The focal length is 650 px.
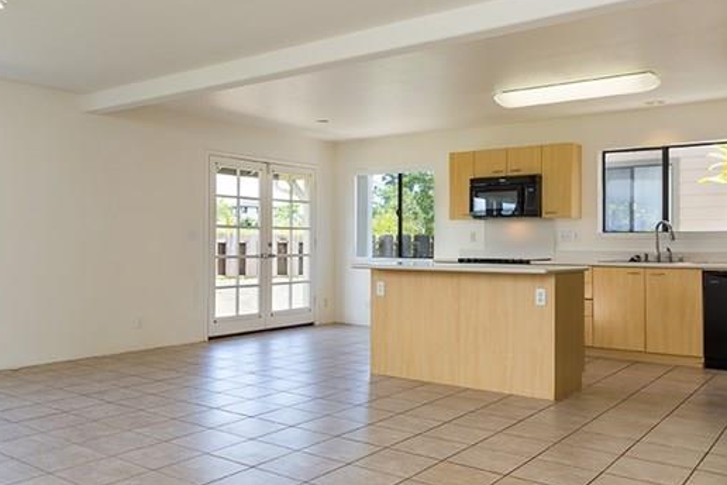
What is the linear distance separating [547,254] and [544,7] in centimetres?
414

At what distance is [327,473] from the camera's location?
316 cm

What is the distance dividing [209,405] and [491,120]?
4642 mm

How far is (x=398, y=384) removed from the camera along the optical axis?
17.1ft

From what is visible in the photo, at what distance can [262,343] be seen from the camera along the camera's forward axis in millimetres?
7234

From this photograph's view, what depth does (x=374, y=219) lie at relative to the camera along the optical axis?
9.05 m

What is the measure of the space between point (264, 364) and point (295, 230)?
295 cm

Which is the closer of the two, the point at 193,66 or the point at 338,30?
the point at 338,30

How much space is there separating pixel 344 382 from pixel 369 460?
188 cm

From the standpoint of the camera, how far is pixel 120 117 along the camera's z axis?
21.4ft

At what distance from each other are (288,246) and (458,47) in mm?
4443

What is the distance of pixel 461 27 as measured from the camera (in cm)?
392

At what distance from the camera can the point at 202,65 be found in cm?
510

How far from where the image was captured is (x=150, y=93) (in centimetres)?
557

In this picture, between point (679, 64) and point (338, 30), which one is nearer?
point (338, 30)

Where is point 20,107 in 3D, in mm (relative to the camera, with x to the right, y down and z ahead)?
(-3086, -1211, 5684)

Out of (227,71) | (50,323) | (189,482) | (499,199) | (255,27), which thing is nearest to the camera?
(189,482)

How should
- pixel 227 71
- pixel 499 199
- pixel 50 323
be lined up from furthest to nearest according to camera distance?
pixel 499 199 > pixel 50 323 > pixel 227 71

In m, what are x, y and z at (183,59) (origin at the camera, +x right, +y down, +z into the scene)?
(-1.39, -1.41, 4.94)

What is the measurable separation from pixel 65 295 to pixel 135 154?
5.33 feet

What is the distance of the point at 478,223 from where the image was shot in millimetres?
7900

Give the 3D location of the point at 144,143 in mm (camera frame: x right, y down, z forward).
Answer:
(-2318, -1051, 6756)

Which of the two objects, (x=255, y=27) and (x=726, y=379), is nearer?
(x=255, y=27)
